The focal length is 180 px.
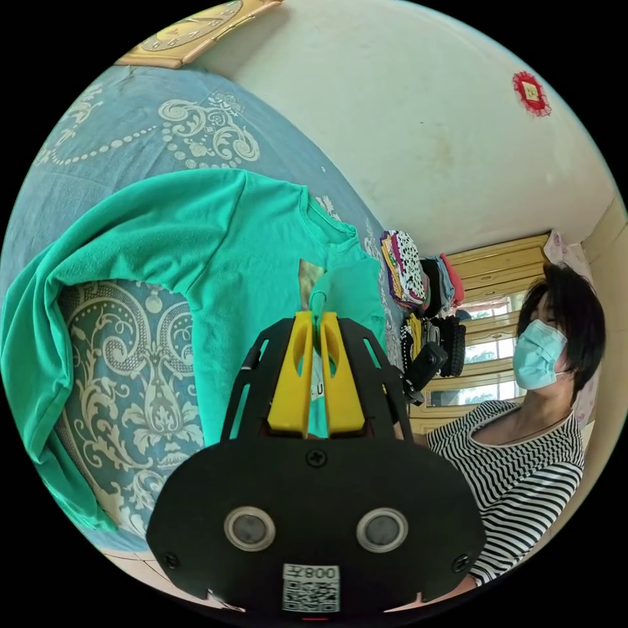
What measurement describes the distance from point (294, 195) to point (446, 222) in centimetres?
179.7

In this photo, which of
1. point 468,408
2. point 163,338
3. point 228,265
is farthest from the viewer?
point 468,408

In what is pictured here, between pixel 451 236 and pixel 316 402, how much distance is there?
91.38 inches

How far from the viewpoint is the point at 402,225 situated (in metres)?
1.56

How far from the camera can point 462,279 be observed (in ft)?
6.33

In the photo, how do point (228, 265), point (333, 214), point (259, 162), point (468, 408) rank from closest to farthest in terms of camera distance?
1. point (228, 265)
2. point (259, 162)
3. point (333, 214)
4. point (468, 408)

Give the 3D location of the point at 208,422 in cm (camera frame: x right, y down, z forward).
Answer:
(-17.8, 16.8, 24.3)

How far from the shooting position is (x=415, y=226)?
1569mm

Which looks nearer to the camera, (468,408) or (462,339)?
(462,339)

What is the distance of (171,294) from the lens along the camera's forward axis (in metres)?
0.24

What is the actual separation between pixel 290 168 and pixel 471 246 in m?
2.57

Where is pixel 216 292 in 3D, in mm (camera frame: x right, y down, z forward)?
(-175, -49, 292)

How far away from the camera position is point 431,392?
7.142 feet

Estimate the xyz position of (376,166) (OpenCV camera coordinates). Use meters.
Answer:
(0.389, -1.003, 0.915)

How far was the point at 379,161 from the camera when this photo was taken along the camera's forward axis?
0.88 meters

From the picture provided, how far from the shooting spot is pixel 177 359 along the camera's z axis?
23.9cm

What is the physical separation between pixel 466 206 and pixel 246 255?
1958mm

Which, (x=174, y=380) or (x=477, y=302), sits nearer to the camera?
(x=174, y=380)

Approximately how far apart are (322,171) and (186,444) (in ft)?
3.63

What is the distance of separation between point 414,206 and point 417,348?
1201mm

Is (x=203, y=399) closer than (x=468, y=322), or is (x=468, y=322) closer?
(x=203, y=399)

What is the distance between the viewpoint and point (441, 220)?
1.43m

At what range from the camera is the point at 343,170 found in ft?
3.14
